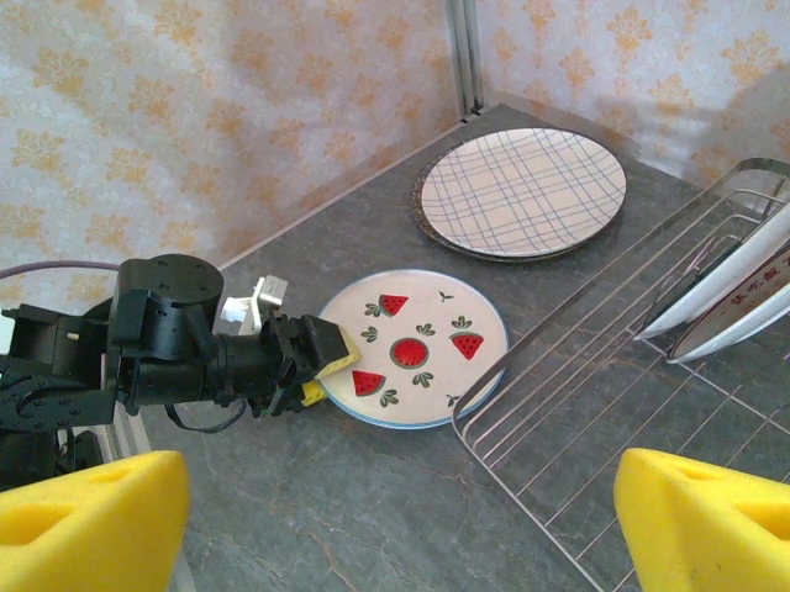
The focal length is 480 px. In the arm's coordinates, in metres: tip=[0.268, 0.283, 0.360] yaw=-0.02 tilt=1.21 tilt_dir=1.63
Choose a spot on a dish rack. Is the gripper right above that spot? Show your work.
Dish rack: at (580, 432)
Spot straight below the gripper: below the picture
Offset right in the picture ≈ 0.094 m
Offset up in the picture ≈ 0.164 m
Picture right, in the arm's axes = (cos(yaw), sin(yaw)) = (cos(-0.02), sin(-0.02)) = (1.000, -0.020)
Picture up, in the arm's axes = (-sin(yaw), cos(yaw)) = (0.020, 1.000)
Move = offset right × picture right + offset up × picture up = 0.094 × (1.000, -0.020) + 0.164 × (0.020, 1.000) = (0.097, 0.162) m
New position = tip + move = (0.268, 0.283) + (0.097, 0.162) = (0.365, 0.445) m
Length of the move = √(0.097² + 0.162²) = 0.189 m
Lined up (within 0.02 m)? 0.189 ≥ 0.02, so no
